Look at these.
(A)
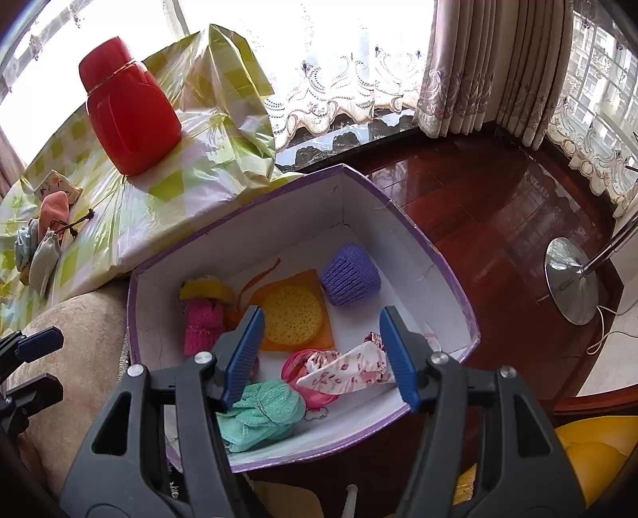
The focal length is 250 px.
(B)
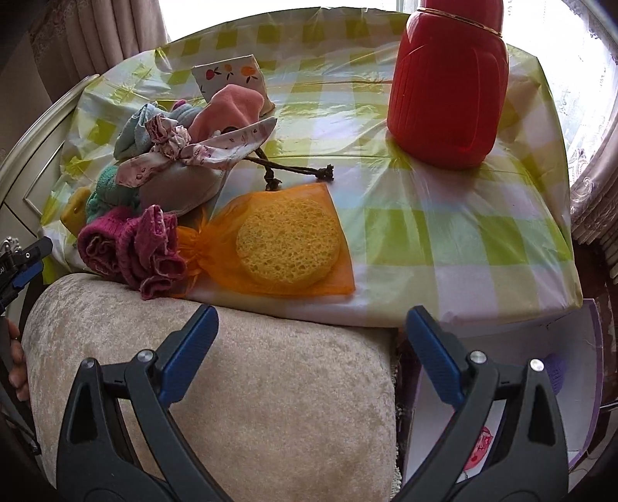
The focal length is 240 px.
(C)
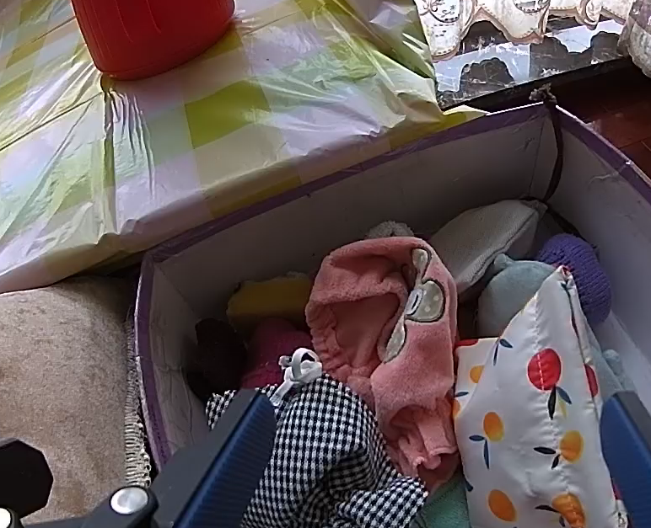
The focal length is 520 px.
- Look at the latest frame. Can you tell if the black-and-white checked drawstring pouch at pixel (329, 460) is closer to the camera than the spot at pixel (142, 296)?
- Yes.
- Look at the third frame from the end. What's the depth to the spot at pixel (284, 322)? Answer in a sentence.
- It's about 28.5 cm away.
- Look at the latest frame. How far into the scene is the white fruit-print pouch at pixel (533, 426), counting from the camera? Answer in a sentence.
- I'd estimate 20.0 cm.
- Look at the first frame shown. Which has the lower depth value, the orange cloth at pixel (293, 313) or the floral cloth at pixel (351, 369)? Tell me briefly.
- The floral cloth, I think.
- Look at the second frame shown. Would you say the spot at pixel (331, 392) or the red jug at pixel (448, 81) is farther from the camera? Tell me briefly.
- Looks like the red jug at pixel (448, 81).
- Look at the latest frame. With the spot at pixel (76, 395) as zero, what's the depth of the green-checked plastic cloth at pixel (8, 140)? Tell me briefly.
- 17.0 cm behind.
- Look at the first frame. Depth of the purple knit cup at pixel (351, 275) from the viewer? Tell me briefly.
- Looks like 26.8 cm.
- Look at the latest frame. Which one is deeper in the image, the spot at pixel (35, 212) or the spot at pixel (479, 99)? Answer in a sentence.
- The spot at pixel (479, 99), it's more distant.
